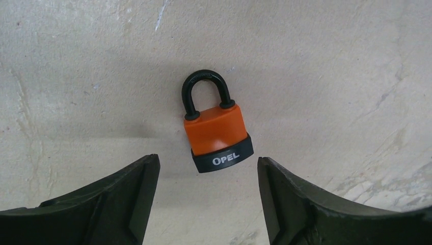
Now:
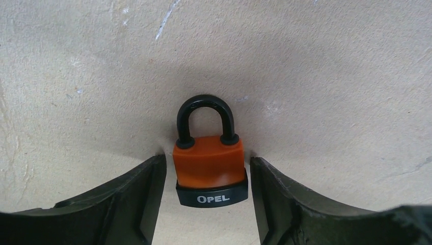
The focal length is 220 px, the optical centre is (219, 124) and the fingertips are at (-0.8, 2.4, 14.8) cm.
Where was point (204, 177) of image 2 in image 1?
[213, 141]
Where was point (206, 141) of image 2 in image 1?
[209, 111]
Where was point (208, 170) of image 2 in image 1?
[215, 134]
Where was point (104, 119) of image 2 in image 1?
[118, 109]
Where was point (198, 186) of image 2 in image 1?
[210, 150]
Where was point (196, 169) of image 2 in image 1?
[206, 134]
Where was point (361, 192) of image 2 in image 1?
[341, 137]
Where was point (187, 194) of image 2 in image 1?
[202, 160]
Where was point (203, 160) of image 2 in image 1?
[210, 124]
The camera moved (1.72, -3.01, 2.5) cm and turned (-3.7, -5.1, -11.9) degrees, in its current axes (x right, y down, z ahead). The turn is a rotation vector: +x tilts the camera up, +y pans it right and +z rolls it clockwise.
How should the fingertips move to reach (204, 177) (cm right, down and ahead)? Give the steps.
In image 1: (213, 141)
Lens distortion: small
Corrected for the turn = (213, 141) rotated by (3.7, 5.1, 11.9) degrees = (231, 127)
Disparity in y = 127 − 177 = -50 px
Pixels from centre = 127 − 124 = 3 px
Depth = (focal length × move down − pixels from centre × move ahead) / disparity = (220 × (-3.01) − 3 × 2.5) / (-50) = (-662.2 − 7.5) / (-50) = -669.7 / (-50) = 13.4 cm
Right of the camera = (x − centre x) × depth / focal length = (204 − 219) × 13.4 / 220 = -0.9 cm
Down from the camera = (y − centre y) × depth / focal length = (177 − 124) × 13.4 / 220 = 3.2 cm
Offset = (right, down, depth) − fingertips = (-0.9, 3.2, 13.4) − (-0.8, 2.4, 14.8) = (-0.1, 0.8, -1.4) cm
Between the fingers? yes
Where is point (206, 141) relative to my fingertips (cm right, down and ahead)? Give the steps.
In image 1: (209, 111)
Lens distortion: small
Corrected for the turn = (209, 111) rotated by (3.7, 5.1, 11.9) degrees = (233, 97)
Disparity in y = 97 − 141 = -44 px
Pixels from centre = 97 − 124 = -27 px
Depth = (focal length × move down − pixels from centre × move ahead) / disparity = (220 × (-3.01) − (-27) × 2.5) / (-44) = (-662.2 − (-67.5)) / (-44) = -594.7 / (-44) = 13.5 cm
Right of the camera = (x − centre x) × depth / focal length = (206 − 219) × 13.5 / 220 = -0.8 cm
Down from the camera = (y − centre y) × depth / focal length = (141 − 124) × 13.5 / 220 = 1.0 cm
Offset = (right, down, depth) − fingertips = (-0.8, 1.0, 13.5) − (-0.8, 2.4, 14.8) = (0.0, -1.4, -1.3) cm
Between the fingers? no
